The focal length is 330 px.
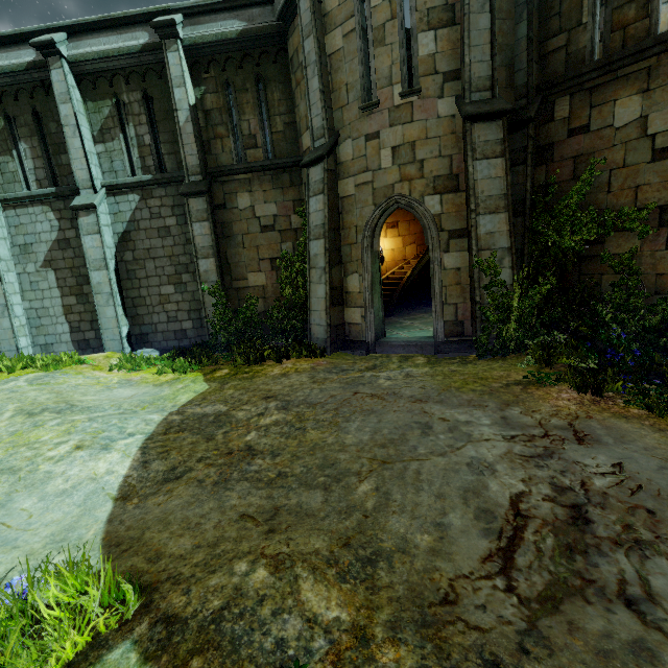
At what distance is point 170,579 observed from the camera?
2561 mm

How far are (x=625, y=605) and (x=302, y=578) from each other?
221 centimetres

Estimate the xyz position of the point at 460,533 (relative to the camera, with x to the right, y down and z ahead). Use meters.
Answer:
(1.12, 1.77, 2.95)

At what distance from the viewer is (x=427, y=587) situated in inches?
98.1

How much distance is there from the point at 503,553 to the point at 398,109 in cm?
896

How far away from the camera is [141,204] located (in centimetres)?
1113

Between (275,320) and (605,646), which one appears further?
(275,320)

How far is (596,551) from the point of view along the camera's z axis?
2.66 meters

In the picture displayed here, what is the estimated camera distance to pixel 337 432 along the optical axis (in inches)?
195

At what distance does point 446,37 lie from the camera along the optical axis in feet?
24.6

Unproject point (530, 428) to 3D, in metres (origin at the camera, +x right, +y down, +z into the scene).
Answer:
(2.65, 1.27, 4.50)

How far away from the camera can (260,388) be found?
7.17 metres

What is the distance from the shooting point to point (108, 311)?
11.1 meters

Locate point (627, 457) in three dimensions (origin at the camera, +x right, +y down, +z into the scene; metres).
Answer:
(3.26, 1.37, 3.71)

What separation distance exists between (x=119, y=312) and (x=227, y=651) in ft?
38.3

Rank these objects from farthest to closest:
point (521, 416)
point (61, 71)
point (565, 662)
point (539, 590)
point (61, 71) → point (521, 416) → point (539, 590) → point (565, 662)

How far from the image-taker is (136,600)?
7.29ft

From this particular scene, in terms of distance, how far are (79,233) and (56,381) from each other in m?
5.19

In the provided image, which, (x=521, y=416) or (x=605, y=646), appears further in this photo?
(x=521, y=416)

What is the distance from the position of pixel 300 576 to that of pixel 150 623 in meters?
1.01

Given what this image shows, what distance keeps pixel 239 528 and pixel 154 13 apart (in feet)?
45.5

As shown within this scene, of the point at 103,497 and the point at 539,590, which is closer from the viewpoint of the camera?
the point at 539,590

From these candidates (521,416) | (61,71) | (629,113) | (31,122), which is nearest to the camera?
(521,416)
